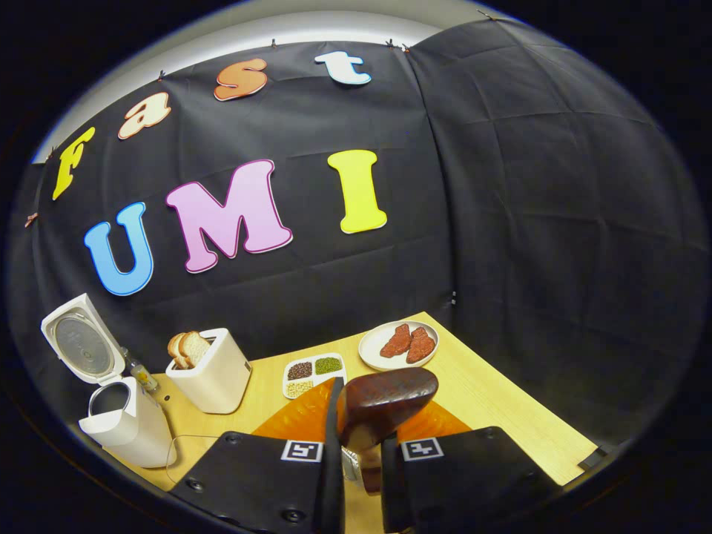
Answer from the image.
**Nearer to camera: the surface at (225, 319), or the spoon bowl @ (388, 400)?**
Pretty sure it's the spoon bowl @ (388, 400).

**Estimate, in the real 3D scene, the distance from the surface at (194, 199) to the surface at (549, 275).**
Just about 1123 mm.

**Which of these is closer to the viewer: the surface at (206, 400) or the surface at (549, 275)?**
The surface at (206, 400) is closest.

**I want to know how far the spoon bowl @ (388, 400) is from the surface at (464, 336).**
I'd say 1031 mm.

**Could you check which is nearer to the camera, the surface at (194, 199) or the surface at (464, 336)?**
It's the surface at (194, 199).

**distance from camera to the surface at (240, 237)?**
I'd estimate 642 mm.

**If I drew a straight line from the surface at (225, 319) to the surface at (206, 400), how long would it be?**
About 343 mm.

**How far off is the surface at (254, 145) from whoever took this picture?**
The camera is 596 mm from the surface at (254, 145).

